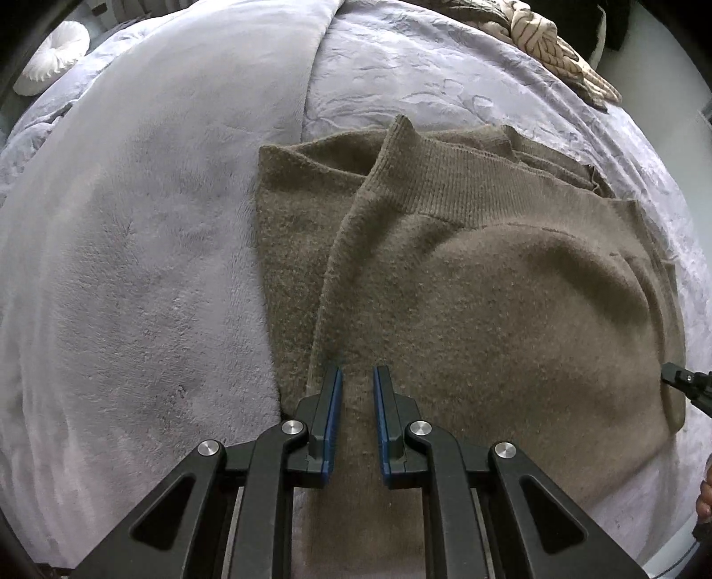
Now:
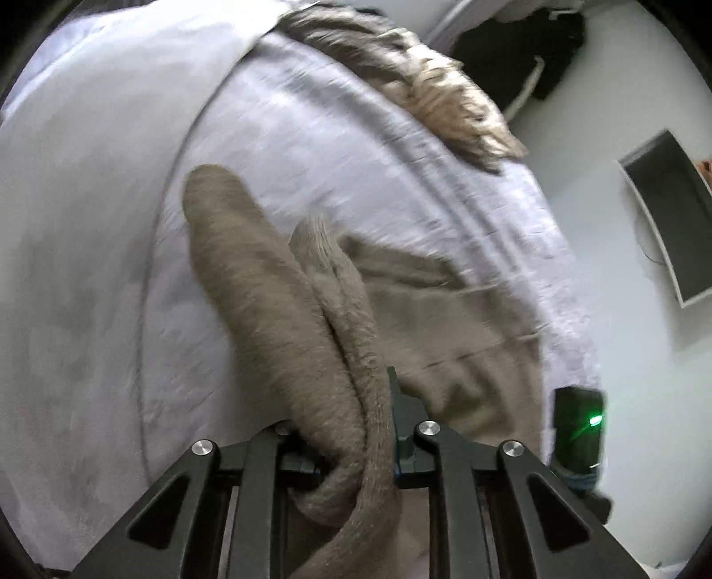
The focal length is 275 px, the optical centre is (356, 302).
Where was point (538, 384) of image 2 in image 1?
[679, 313]
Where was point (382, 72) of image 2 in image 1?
[478, 13]
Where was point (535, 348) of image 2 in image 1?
[672, 276]
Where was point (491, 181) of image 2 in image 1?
[602, 116]
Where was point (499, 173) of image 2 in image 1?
[606, 110]
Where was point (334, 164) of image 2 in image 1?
[470, 78]
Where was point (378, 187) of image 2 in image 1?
[515, 99]
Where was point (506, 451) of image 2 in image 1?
on the gripper
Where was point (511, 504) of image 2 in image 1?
on the gripper
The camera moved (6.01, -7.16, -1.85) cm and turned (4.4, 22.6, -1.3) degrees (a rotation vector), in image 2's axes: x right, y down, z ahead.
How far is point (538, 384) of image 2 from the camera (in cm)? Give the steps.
Same point in image 1: (679, 313)
Lens distortion: too large to triangulate
Estimated depth ≈ 29.2 cm
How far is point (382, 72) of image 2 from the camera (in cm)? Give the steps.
Same point in image 1: (478, 13)
Lens distortion: too large to triangulate
Estimated depth ≈ 33.6 cm
